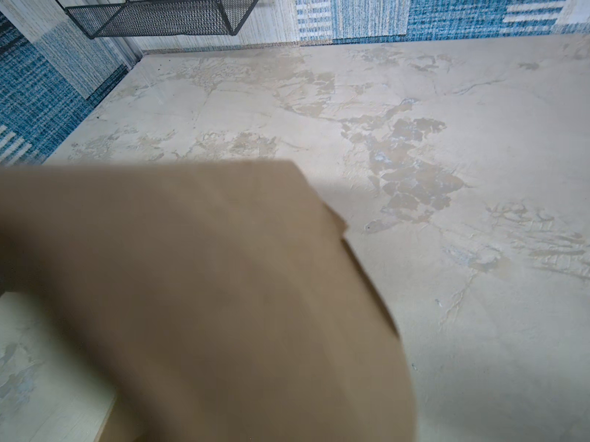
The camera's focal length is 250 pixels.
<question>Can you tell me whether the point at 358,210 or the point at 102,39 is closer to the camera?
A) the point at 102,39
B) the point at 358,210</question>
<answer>B</answer>
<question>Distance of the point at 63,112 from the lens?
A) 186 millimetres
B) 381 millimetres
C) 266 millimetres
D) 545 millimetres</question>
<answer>D</answer>
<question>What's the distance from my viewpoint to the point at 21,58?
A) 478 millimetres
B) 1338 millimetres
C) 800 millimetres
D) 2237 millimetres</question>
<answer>A</answer>
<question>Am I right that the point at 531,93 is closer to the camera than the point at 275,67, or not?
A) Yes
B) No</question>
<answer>A</answer>
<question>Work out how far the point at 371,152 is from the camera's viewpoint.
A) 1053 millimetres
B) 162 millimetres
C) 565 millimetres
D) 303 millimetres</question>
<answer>D</answer>
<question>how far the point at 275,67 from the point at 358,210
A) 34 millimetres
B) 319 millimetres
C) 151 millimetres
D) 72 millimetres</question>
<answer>B</answer>
